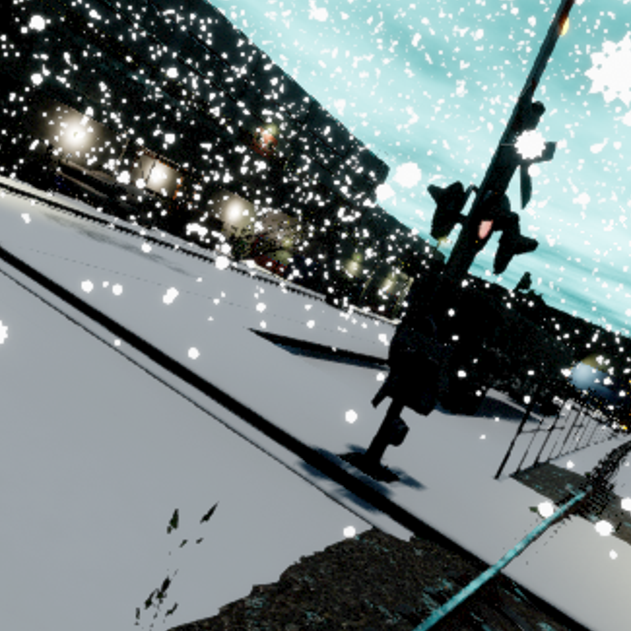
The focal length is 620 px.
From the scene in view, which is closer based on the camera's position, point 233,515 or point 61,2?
point 233,515

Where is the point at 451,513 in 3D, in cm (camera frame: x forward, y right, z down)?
(787, 174, 253)

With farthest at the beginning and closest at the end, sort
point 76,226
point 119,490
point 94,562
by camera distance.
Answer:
point 76,226 > point 119,490 > point 94,562

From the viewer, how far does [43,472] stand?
5030mm

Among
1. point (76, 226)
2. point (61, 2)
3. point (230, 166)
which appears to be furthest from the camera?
point (230, 166)

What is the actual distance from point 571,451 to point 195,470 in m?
18.0

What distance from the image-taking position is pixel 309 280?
49.6 m

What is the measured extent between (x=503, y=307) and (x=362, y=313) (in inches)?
1263

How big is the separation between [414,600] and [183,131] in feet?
142

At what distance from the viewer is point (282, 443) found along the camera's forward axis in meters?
8.22

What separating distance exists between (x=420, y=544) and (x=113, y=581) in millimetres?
3791

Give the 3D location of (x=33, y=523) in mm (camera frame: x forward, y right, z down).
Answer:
(4330, -1942, 1439)

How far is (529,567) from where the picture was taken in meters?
7.12

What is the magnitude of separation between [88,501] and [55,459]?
26.5 inches

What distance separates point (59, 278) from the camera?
440 inches

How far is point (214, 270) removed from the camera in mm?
31054

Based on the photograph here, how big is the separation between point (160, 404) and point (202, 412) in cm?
67

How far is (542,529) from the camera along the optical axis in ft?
28.2

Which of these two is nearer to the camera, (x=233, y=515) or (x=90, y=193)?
(x=233, y=515)

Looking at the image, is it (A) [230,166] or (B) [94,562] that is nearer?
(B) [94,562]

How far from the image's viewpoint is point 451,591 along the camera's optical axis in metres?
5.88

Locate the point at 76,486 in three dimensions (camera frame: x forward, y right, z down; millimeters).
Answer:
(5068, -1930, 1387)

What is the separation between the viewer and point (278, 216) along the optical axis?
178 feet
